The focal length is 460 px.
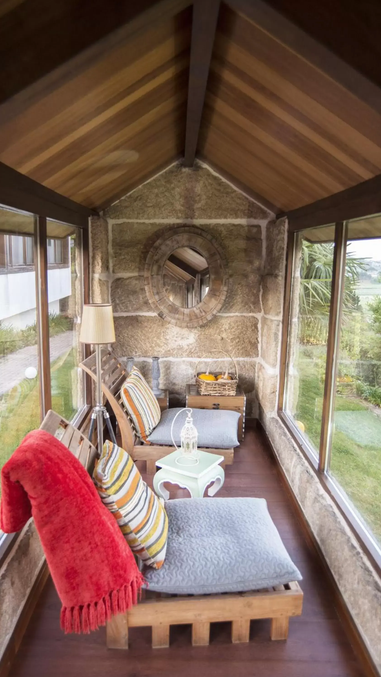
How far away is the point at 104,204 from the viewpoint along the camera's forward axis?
4.21 m

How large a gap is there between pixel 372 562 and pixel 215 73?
94.7 inches

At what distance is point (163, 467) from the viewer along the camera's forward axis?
2911 mm

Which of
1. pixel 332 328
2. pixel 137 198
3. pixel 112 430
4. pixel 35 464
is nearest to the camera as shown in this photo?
pixel 35 464

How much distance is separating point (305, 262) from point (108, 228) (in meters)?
1.97

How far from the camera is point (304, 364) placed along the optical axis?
3.61 m

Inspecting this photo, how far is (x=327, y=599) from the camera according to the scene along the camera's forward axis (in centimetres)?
233

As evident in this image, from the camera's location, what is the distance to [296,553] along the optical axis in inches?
105

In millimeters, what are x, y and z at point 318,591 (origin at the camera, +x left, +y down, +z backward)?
(-665, 1312, -2386)

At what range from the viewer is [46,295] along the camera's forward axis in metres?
2.83

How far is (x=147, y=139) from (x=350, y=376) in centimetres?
200

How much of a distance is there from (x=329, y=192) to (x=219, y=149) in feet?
4.01

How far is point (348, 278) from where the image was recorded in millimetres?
2638

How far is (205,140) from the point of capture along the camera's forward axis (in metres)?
3.62

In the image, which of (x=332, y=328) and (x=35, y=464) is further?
(x=332, y=328)

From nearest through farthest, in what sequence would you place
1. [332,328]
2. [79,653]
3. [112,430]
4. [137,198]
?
1. [79,653]
2. [332,328]
3. [112,430]
4. [137,198]

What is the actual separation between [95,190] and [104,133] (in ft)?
3.52

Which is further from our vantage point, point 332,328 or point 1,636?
point 332,328

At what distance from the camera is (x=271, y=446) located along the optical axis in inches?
160

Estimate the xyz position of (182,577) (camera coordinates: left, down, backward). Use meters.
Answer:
(0.04, 1.04, -2.00)

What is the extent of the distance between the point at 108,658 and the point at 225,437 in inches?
74.5

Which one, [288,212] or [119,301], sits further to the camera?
[119,301]

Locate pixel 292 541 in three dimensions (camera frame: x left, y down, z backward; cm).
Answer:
(-62, 123, -278)
